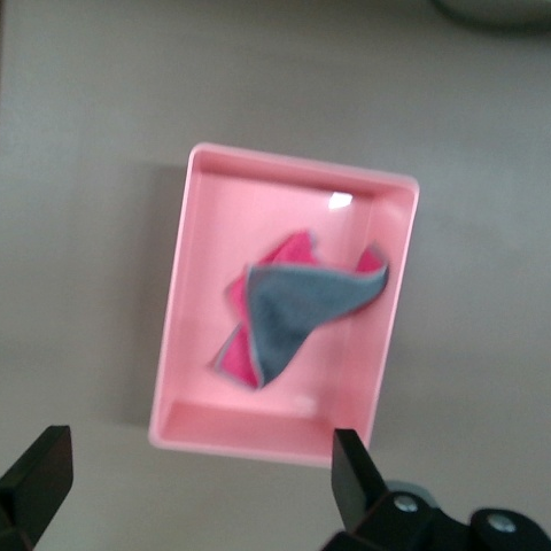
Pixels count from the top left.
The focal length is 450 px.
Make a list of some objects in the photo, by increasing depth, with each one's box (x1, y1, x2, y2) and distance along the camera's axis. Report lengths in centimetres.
pink and gray cloth: [215, 231, 388, 389]; 55.0 cm
pink plastic tray: [149, 143, 418, 466]; 55.4 cm

